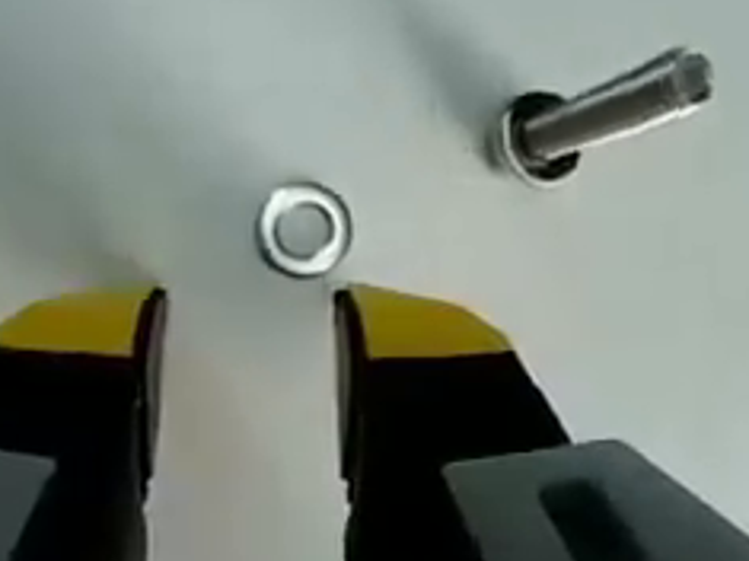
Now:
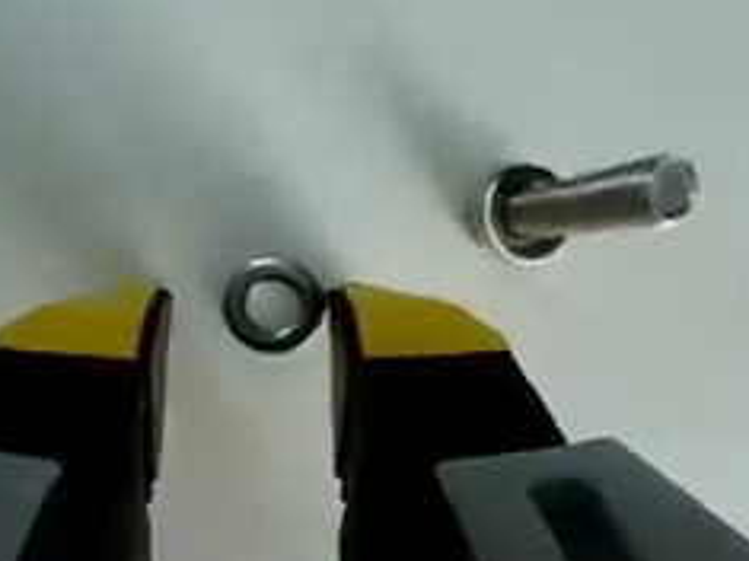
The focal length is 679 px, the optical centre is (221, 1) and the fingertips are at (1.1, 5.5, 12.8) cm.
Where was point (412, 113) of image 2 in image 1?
[430, 44]
